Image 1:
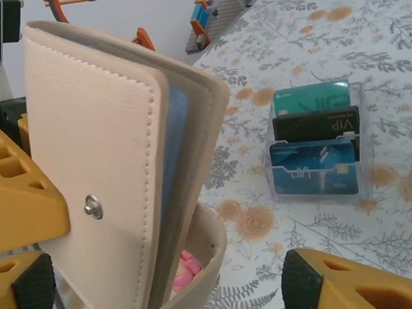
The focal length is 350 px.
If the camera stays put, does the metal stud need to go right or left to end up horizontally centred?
right
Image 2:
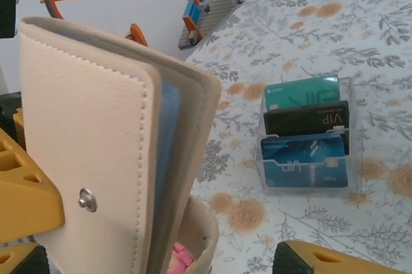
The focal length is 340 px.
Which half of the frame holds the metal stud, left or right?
left
